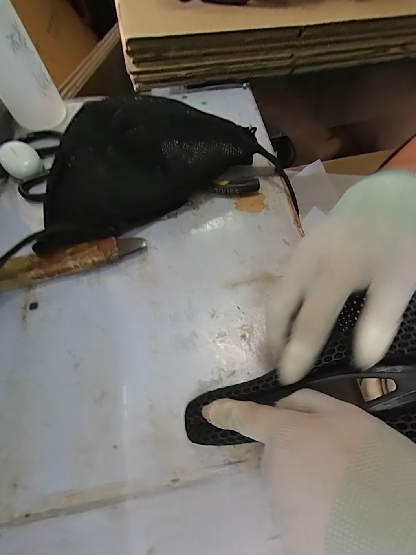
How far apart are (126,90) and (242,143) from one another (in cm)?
75.6

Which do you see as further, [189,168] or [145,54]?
[145,54]

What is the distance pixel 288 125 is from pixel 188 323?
0.887m

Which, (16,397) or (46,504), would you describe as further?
(16,397)

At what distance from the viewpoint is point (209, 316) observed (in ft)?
0.936

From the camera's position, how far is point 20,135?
0.462 metres

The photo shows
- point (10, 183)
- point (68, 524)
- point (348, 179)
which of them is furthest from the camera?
point (348, 179)

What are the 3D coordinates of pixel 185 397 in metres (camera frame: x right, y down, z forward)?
(-0.020, 0.119, 0.241)

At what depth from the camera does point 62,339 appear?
286mm

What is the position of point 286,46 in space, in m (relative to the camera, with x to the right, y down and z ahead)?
(0.142, -0.393, 0.497)

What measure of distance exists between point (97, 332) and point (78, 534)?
172mm

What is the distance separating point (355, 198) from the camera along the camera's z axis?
0.640ft

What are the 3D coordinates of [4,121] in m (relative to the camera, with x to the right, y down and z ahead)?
(-0.315, -0.237, 0.487)

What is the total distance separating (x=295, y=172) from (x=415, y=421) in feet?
2.494

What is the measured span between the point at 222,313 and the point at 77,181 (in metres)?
0.238

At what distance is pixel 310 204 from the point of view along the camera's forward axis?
0.909m

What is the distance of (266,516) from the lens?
18.3 centimetres

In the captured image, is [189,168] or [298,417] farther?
[189,168]

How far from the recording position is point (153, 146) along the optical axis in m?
0.353

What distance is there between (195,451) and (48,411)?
14.5cm

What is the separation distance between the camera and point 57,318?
30.0 centimetres

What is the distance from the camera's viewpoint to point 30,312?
0.308 metres

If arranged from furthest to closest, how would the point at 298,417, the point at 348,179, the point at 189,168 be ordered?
1. the point at 348,179
2. the point at 189,168
3. the point at 298,417
